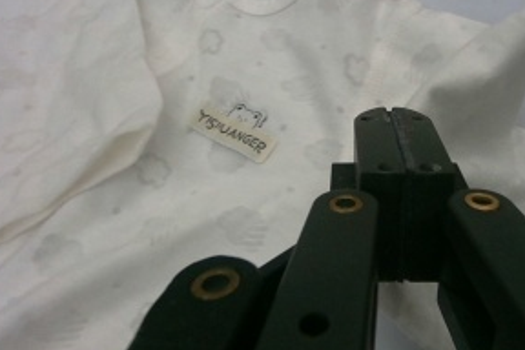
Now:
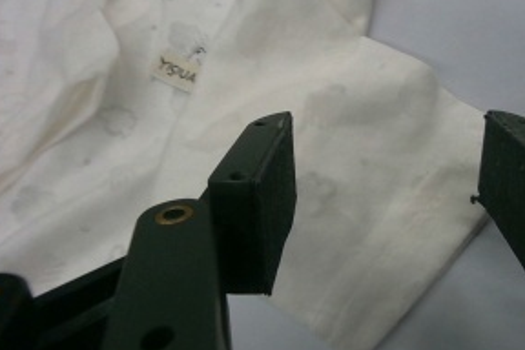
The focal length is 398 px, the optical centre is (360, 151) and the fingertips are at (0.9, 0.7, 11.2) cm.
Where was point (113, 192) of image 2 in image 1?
[153, 247]
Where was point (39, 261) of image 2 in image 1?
[62, 317]
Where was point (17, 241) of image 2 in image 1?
[43, 294]
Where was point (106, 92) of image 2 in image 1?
[149, 141]
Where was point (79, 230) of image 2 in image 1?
[110, 286]
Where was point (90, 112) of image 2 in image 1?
[131, 160]
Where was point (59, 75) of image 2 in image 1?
[89, 117]
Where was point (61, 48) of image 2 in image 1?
[95, 90]
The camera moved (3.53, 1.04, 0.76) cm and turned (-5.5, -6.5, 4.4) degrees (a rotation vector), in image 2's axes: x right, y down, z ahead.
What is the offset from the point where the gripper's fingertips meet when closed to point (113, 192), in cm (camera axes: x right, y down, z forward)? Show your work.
In image 1: (153, 247)
Lens distortion: small
With the camera's turn undone = (153, 247) rotated by (5.5, 6.5, -4.4) degrees = (217, 217)
Disparity in x = 217 - 113 = 104 px
Pixels from centre = 217 - 360 = -143 px
Depth = (focal length * move right - pixels from centre * move ahead) / disparity = (398 * 3.53 - (-143) * 0.76) / 104 = (1404.94 - (-108.68)) / 104 = 1513.62 / 104 = 14.6 cm
Right of the camera = (x - centre x) * depth / focal length = (113 - 360) * 14.6 / 398 = -9.1 cm
Down from the camera = (y - centre y) * depth / focal length = (192 - 151) * 14.6 / 398 = 1.5 cm
Offset = (right, down, depth) - fingertips = (-9.1, 1.5, 14.6) - (0.9, 0.7, 11.2) = (-10.0, 0.8, 3.4) cm
Between the fingers? no
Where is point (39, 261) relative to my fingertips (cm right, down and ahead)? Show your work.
In image 1: (62, 317)
Lens distortion: small
With the camera's turn undone = (62, 317) rotated by (5.5, 6.5, -4.4) degrees = (146, 282)
Disparity in x = 146 - 39 = 107 px
Pixels from centre = 146 - 360 = -214 px
Depth = (focal length * move right - pixels from centre * move ahead) / disparity = (398 * 3.53 - (-214) * 0.76) / 107 = (1404.94 - (-162.64)) / 107 = 1567.58 / 107 = 14.7 cm
Right of the camera = (x - centre x) * depth / focal length = (39 - 360) * 14.7 / 398 = -11.9 cm
Down from the camera = (y - centre y) * depth / focal length = (261 - 151) * 14.7 / 398 = 4.1 cm
Offset = (right, down, depth) - fingertips = (-11.9, 4.1, 14.7) - (0.9, 0.7, 11.2) = (-12.8, 3.4, 3.5) cm
Between the fingers? no
